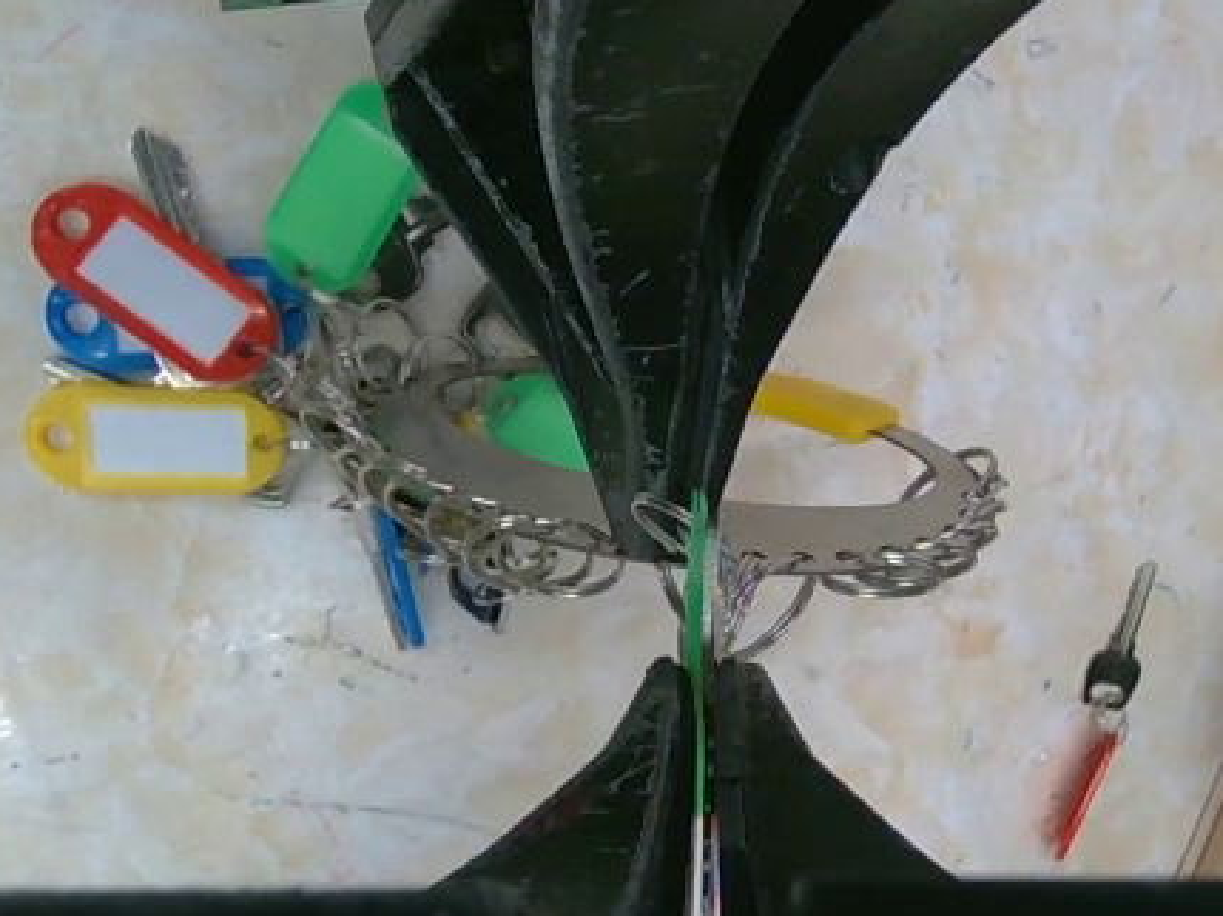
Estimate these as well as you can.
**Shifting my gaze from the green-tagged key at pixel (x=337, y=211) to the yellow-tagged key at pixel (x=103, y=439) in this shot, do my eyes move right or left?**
Left.

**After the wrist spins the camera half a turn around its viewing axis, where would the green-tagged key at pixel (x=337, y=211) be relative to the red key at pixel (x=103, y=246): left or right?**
Left.

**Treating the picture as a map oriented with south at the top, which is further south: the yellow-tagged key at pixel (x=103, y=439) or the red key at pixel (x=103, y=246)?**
The red key.

